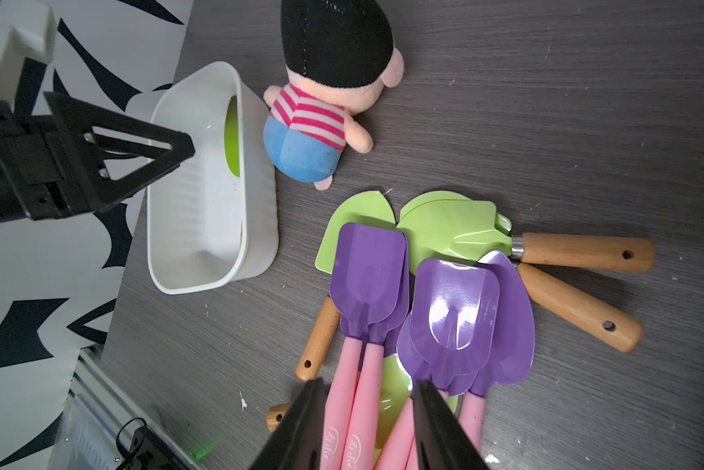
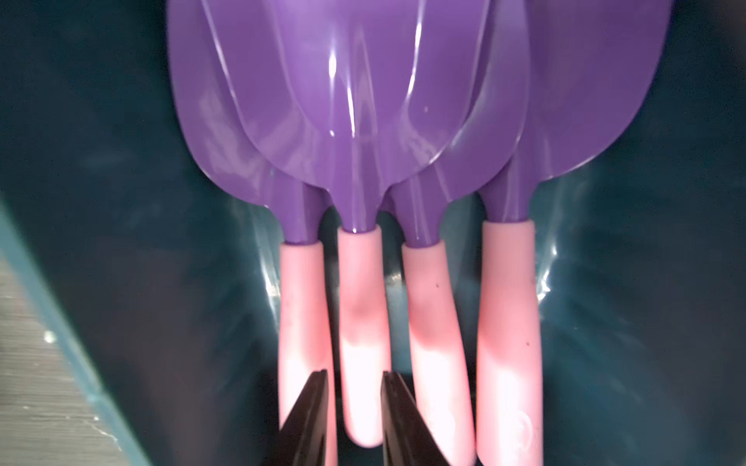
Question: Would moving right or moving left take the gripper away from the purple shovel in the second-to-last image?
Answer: Left.

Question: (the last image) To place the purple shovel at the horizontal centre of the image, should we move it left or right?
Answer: Left.

